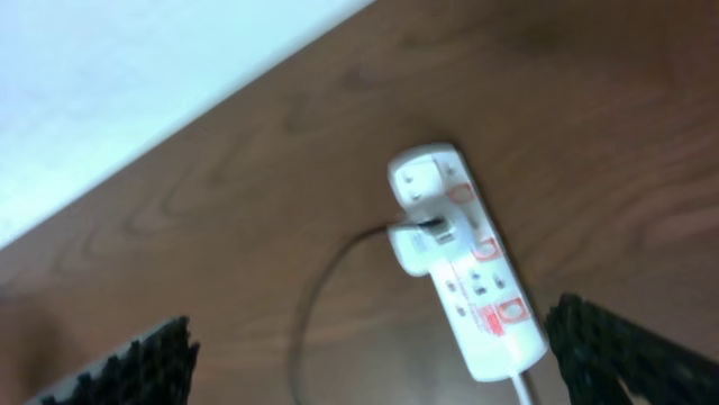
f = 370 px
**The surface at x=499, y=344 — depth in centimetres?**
around 30.2 cm

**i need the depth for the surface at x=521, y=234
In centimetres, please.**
around 33.0 cm

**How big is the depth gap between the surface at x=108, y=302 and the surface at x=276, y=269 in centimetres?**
around 12.8 cm

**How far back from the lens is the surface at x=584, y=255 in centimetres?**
around 30.8 cm

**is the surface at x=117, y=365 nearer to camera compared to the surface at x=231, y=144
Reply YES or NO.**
YES

